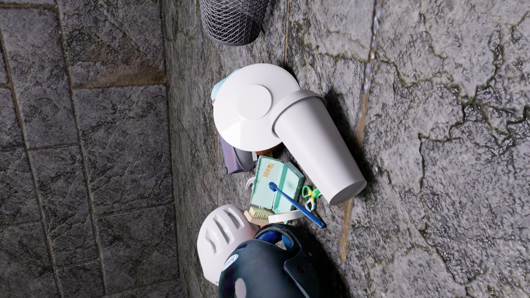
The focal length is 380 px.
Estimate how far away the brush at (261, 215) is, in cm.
110.3
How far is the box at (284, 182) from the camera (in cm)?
103.0
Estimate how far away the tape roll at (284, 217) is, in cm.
96.9
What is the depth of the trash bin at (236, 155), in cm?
130.5
